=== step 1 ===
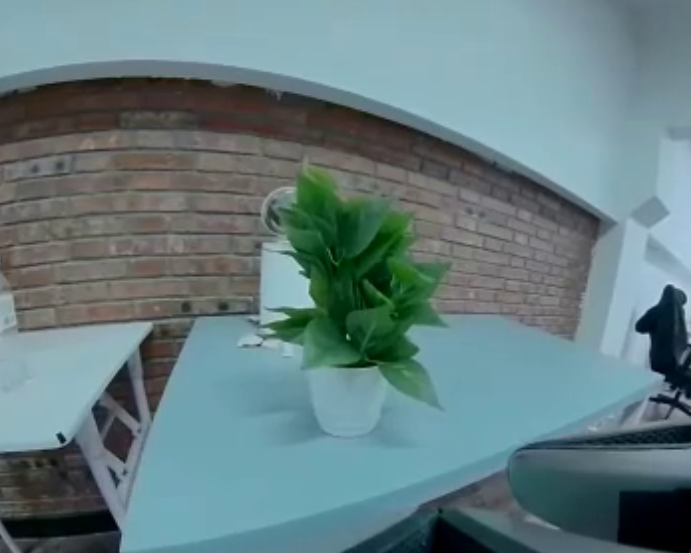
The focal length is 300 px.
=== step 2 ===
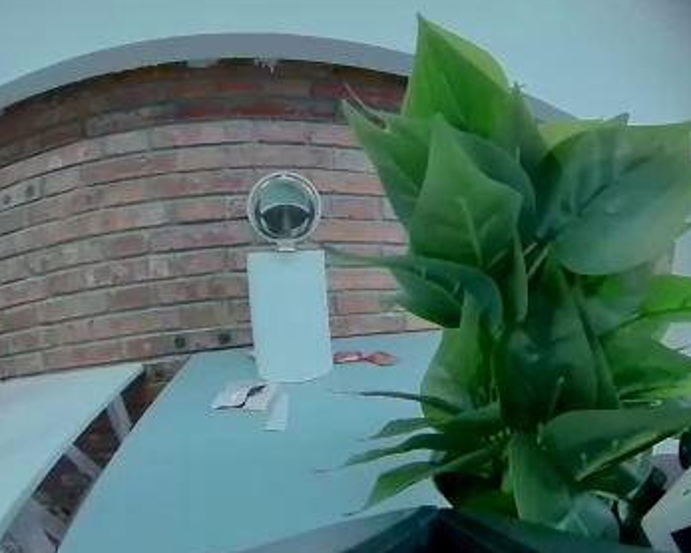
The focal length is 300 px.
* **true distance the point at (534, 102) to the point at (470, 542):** 95.8 cm
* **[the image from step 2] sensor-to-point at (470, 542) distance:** 5.8 cm
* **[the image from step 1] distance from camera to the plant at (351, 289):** 30.4 cm
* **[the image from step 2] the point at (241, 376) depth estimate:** 52.3 cm
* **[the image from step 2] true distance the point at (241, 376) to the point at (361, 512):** 38.1 cm
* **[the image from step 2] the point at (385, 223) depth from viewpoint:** 76.2 cm
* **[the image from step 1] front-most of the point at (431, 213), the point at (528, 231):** the point at (431, 213)
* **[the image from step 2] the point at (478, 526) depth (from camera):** 6.4 cm
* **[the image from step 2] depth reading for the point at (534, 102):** 69.4 cm
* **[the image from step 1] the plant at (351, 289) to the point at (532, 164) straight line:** 118.9 cm
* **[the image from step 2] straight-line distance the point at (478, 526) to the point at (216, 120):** 82.6 cm
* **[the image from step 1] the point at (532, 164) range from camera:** 109.9 cm
